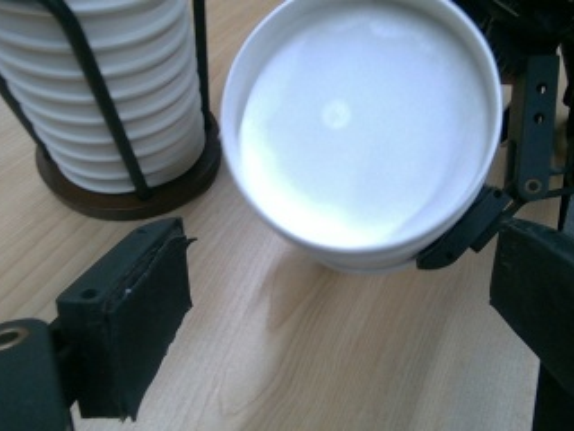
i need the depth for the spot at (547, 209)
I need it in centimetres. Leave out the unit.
24.7
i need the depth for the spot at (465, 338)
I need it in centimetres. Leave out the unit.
19.6
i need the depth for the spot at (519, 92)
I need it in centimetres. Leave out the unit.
13.2
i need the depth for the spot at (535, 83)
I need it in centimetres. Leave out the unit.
12.7
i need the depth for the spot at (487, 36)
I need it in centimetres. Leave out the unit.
13.4
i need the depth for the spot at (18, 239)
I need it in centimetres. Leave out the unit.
21.1
